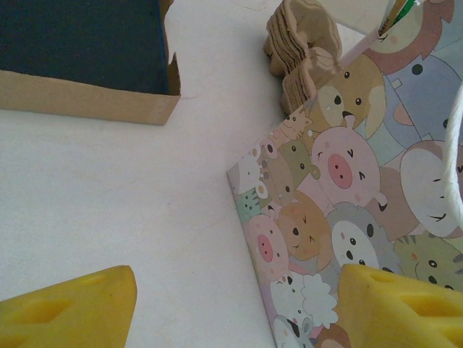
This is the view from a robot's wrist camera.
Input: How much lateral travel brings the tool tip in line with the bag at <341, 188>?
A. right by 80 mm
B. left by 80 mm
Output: A.
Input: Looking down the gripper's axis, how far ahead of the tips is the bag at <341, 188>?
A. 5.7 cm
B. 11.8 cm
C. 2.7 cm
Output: B.
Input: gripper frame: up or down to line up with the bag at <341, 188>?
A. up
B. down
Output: B.
